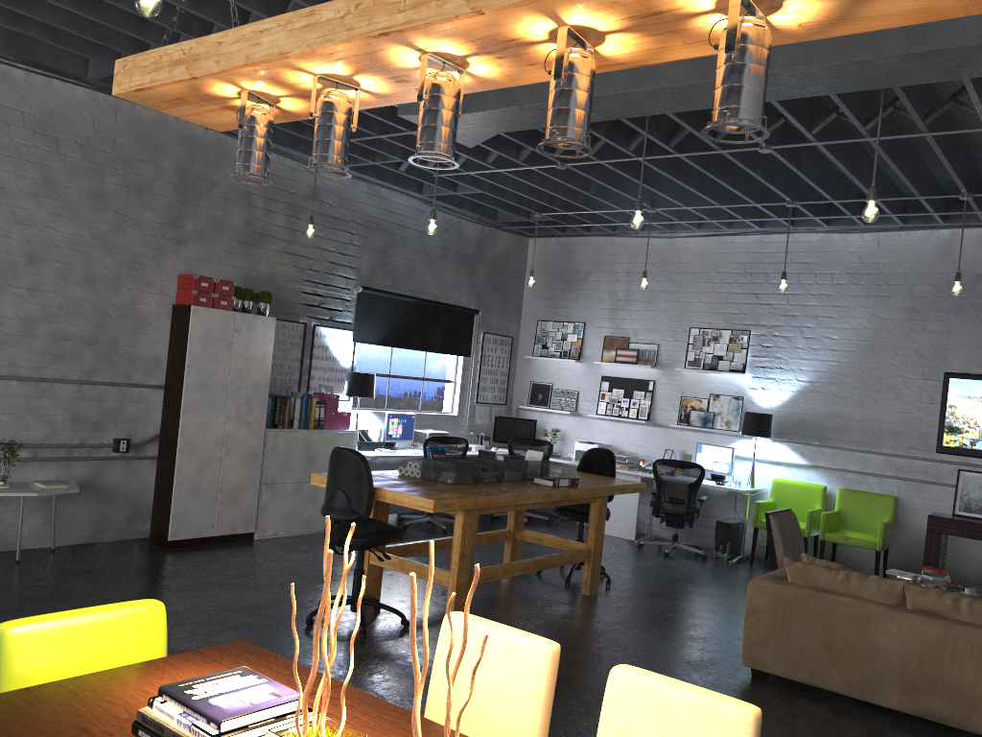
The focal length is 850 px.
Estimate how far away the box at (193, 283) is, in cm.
726.1
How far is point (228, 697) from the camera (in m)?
1.990
